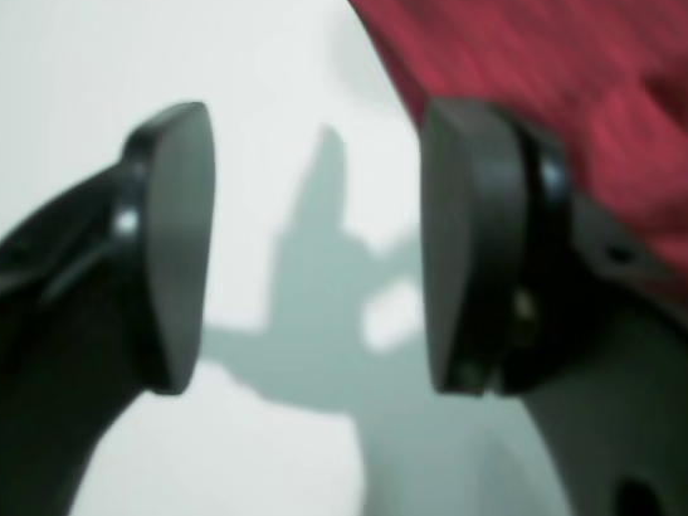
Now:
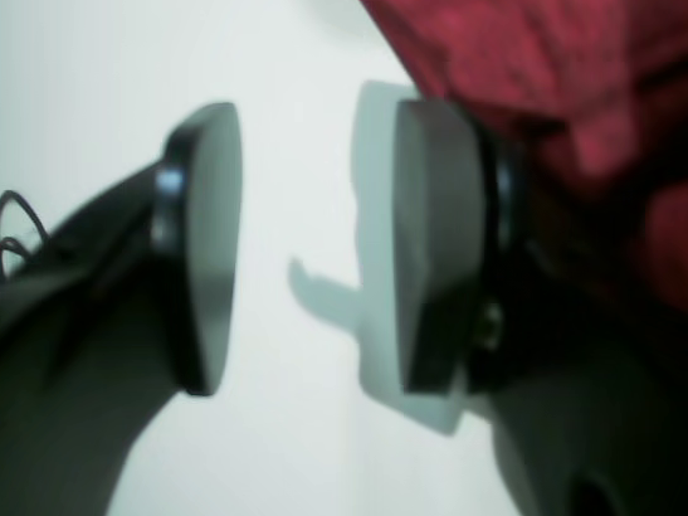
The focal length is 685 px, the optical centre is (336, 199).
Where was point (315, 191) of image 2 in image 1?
[266, 177]
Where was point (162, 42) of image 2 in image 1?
[139, 25]
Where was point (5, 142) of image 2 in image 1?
out of view
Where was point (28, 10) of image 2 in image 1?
out of view
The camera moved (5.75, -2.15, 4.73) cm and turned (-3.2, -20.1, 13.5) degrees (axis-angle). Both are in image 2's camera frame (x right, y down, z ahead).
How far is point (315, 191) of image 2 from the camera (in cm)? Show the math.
Same point in image 1: (266, 177)
Lens distortion: small
With the camera's turn undone = (266, 177) rotated by (3.2, 20.1, -13.5) degrees = (500, 126)
Shift in x = 500 - 315 = 185 px
Pixels from centre = 500 - 336 = 164 px
Depth = (focal length · move right - pixels from centre · move ahead) / shift = (685 · 5.75 - 164 · 4.73) / 185 = (3938.75 - 775.72) / 185 = 3163.03 / 185 = 17.1 cm
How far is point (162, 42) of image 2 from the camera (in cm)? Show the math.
Same point in image 1: (139, 25)
Lens distortion: small
With the camera's turn undone = (139, 25) rotated by (3.2, 20.1, -13.5) degrees = (343, 14)
Shift in x = 343 - 162 = 181 px
Pixels from centre = 343 - 336 = 7 px
Depth = (focal length · move right - pixels from centre · move ahead) / shift = (685 · 5.75 - 7 · 4.73) / 181 = (3938.75 - 33.11) / 181 = 3905.64 / 181 = 21.6 cm
